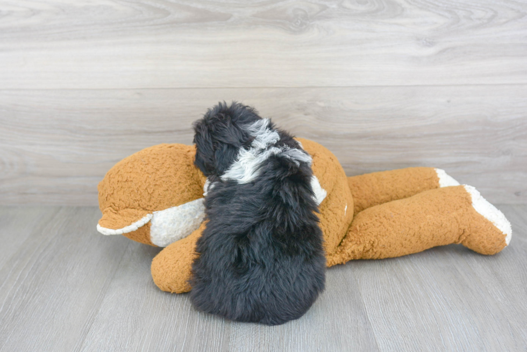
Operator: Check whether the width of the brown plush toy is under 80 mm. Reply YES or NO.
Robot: NO.
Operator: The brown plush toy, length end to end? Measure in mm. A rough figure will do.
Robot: Maybe 578 mm.
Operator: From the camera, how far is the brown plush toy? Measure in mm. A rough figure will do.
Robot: Approximately 737 mm.
